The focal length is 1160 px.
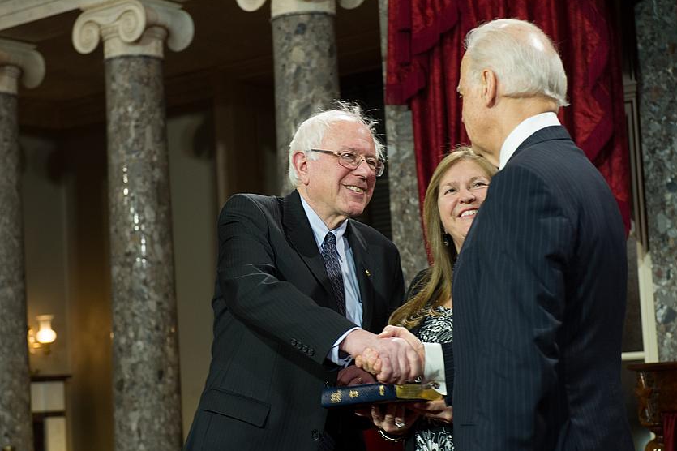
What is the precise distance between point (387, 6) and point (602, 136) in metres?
1.77

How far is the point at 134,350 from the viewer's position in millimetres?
8672

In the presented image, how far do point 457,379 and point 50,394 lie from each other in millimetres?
12008

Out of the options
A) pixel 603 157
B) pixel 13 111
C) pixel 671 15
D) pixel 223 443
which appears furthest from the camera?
pixel 13 111

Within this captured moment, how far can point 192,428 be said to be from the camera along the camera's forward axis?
314 cm

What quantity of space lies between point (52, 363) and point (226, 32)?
4883mm

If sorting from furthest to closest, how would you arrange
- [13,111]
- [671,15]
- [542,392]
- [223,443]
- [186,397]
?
[186,397] → [13,111] → [671,15] → [223,443] → [542,392]

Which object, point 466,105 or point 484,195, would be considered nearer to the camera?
point 466,105

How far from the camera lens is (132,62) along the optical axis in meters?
8.88

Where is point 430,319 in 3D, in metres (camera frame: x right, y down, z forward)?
(0.26, 0.27, 3.33)

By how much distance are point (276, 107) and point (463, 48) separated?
4.73ft

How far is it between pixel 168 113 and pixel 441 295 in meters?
10.6

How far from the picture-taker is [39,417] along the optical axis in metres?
13.4

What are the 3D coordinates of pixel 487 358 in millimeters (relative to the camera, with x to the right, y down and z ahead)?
(273, 243, 2129)

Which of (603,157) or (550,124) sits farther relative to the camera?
(603,157)

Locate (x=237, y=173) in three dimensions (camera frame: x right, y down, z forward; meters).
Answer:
(-1.11, -0.56, 12.70)

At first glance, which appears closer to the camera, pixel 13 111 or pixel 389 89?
pixel 389 89

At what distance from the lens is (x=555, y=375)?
82.5 inches

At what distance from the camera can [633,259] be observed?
27.7 ft

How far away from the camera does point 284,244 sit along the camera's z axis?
10.6ft

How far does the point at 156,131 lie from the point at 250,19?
266 centimetres

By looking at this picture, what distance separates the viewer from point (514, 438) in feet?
6.79

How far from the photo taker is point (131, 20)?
8825mm
